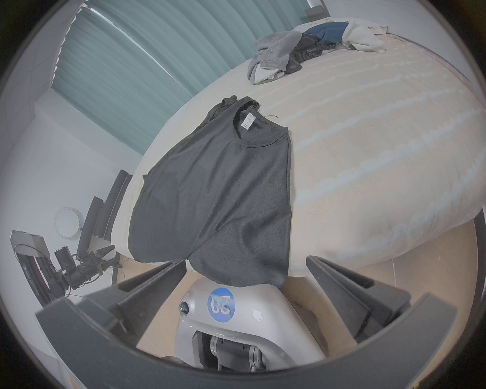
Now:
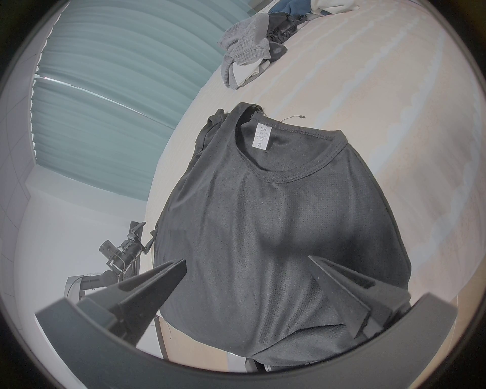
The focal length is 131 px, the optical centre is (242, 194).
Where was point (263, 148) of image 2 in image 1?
[247, 128]
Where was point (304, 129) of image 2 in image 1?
[272, 123]
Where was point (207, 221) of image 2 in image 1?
[195, 165]
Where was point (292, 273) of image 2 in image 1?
[232, 194]
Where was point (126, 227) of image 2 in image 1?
[115, 174]
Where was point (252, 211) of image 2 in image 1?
[226, 161]
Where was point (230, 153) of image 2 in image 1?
[227, 126]
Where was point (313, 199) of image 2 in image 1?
[258, 158]
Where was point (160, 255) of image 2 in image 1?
[146, 192]
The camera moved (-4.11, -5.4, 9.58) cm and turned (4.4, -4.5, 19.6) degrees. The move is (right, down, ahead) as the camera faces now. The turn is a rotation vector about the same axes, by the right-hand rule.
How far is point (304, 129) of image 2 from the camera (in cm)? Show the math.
Same point in image 1: (272, 123)
Lens distortion: too large to triangulate
Depth ≈ 13.2 cm
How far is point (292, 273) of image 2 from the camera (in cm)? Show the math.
Same point in image 1: (232, 194)
Lens distortion: too large to triangulate
Depth ≈ 10.2 cm
